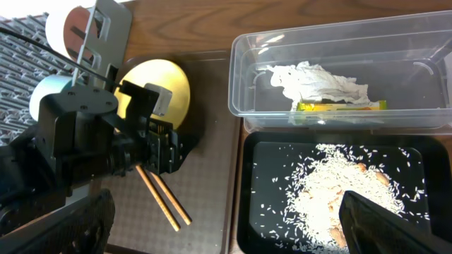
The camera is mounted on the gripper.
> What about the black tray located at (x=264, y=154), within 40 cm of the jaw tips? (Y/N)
Y
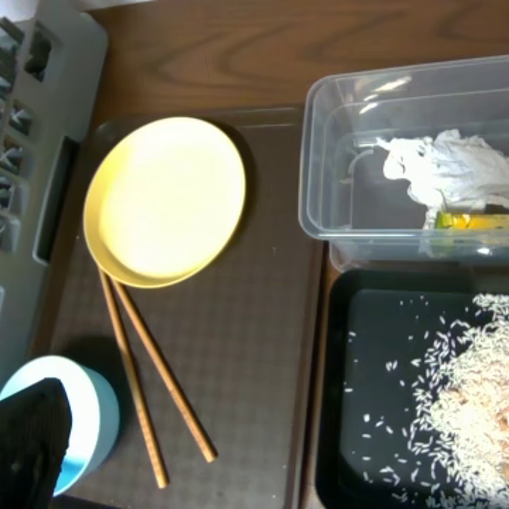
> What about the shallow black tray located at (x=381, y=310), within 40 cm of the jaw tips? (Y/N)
Y
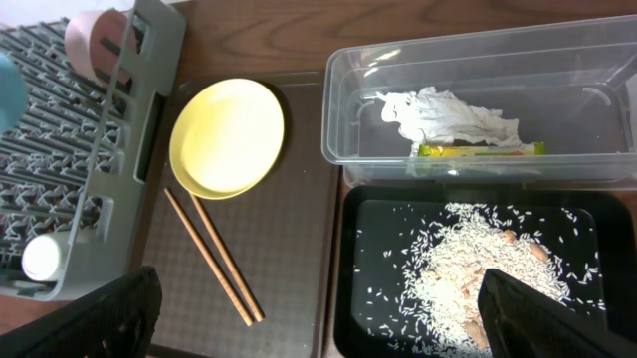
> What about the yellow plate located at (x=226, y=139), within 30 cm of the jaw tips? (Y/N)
N
